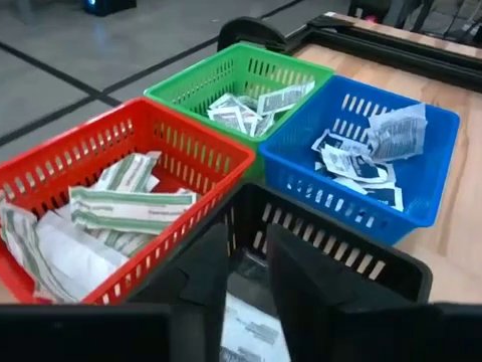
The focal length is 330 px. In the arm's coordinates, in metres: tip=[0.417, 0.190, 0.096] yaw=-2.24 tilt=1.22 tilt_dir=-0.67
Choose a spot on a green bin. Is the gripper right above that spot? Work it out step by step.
Green bin: pixel (249, 70)
Going straight down, the gripper lands at: (237, 354)
Error right in the image ≈ 0.023 m
Error up in the image ≈ 0.283 m
Image right, in the arm's axes = (cos(yaw), sin(yaw)) = (cos(-2.24), sin(-2.24)) = (-0.620, -0.784)
Image up, in the arm's axes = (-sin(yaw), cos(yaw)) = (0.784, -0.620)
Move = error right × image right + error up × image up = 0.023 × (-0.620, -0.784) + 0.283 × (0.784, -0.620) = (0.208, -0.193) m
Target = tip + move = (0.417, 0.190) + (0.208, -0.193) = (0.625, -0.003) m
Distance to move = √(0.208² + (-0.193)²) = 0.284 m
Lined up (within 0.02 m)? 0.284 ≥ 0.02, so no
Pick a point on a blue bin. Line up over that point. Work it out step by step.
Blue bin: pixel (338, 109)
Going straight down, the gripper lands at: (237, 354)
Error right in the image ≈ 0.107 m
Error up in the image ≈ 0.218 m
Image right, in the arm's axes = (cos(yaw), sin(yaw)) = (cos(-2.24), sin(-2.24)) = (-0.620, -0.784)
Image up, in the arm's axes = (-sin(yaw), cos(yaw)) = (0.784, -0.620)
Move = error right × image right + error up × image up = 0.107 × (-0.620, -0.784) + 0.218 × (0.784, -0.620) = (0.105, -0.219) m
Target = tip + move = (0.417, 0.190) + (0.105, -0.219) = (0.522, -0.029) m
Distance to move = √(0.105² + (-0.219)²) = 0.243 m
Lined up already (within 0.02 m)? 0.243 ≥ 0.02, so no
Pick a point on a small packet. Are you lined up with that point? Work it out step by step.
Small packet: pixel (349, 165)
Going straight down, the gripper lands at: (237, 354)
Error right in the image ≈ 0.103 m
Error up in the image ≈ 0.155 m
Image right, in the arm's axes = (cos(yaw), sin(yaw)) = (cos(-2.24), sin(-2.24)) = (-0.620, -0.784)
Image up, in the arm's axes = (-sin(yaw), cos(yaw)) = (0.784, -0.620)
Move = error right × image right + error up × image up = 0.103 × (-0.620, -0.784) + 0.155 × (0.784, -0.620) = (0.058, -0.177) m
Target = tip + move = (0.417, 0.190) + (0.058, -0.177) = (0.475, 0.013) m
Distance to move = √(0.058² + (-0.177)²) = 0.186 m
Lined up (within 0.02 m)? 0.186 ≥ 0.02, so no
